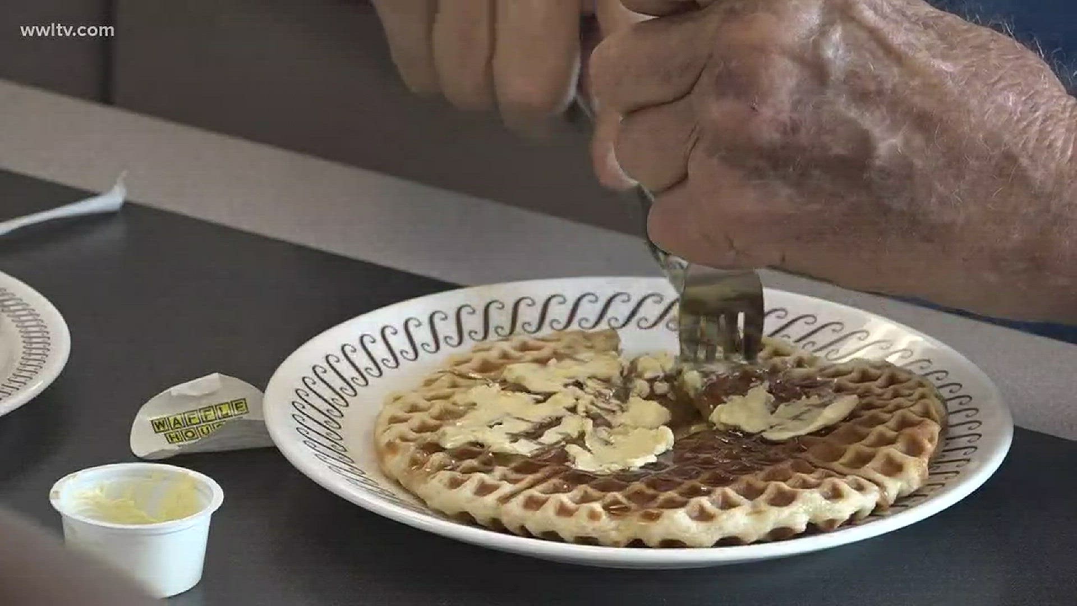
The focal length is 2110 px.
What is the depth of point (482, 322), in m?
0.799
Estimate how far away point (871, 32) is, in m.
0.684
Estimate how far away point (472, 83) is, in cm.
98.6
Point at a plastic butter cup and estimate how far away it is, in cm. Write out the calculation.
Location: (141, 521)
Endpoints: (51, 491), (206, 540)
Size in pixels = √((206 - 51)² + (540 - 491)²) = 163 px
Actual size ≈ 4.7 cm
Depth = focal length × actual size / size in pixels = 2110 × 4.7 / 163 = 60.8 cm
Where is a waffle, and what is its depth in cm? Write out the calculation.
Location: (685, 473)
Endpoints: (379, 460), (930, 456)
Size in pixels = √((930 - 379)² + (460 - 456)²) = 551 px
Actual size ≈ 17.2 cm
Depth = focal length × actual size / size in pixels = 2110 × 17.2 / 551 = 65.9 cm
